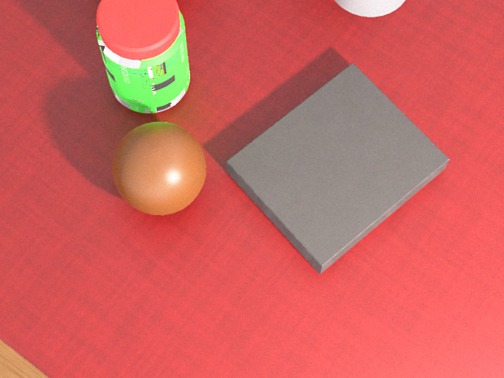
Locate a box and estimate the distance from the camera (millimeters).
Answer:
[336, 167], 680 millimeters

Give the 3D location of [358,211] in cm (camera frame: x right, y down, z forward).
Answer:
(7.7, 1.6, 66.8)

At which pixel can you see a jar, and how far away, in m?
(144, 52), 0.629 m

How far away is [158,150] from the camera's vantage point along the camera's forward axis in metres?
0.633

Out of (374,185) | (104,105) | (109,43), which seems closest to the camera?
(109,43)

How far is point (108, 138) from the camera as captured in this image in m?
0.709

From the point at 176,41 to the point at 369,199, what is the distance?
0.178m

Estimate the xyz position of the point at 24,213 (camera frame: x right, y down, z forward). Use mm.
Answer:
(-168, 18, 687)

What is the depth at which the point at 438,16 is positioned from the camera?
751 mm

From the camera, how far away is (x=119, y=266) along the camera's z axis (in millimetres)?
673

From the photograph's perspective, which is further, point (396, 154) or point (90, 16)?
point (90, 16)

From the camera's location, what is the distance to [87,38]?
2.427ft

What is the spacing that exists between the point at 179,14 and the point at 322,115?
0.439 ft

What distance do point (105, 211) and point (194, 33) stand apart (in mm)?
163

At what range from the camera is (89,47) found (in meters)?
0.737

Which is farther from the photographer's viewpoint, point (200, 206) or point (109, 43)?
point (200, 206)

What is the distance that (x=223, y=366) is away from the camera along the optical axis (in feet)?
2.127

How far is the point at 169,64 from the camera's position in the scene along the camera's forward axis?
65.5 cm

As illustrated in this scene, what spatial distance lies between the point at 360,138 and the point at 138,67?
0.171m
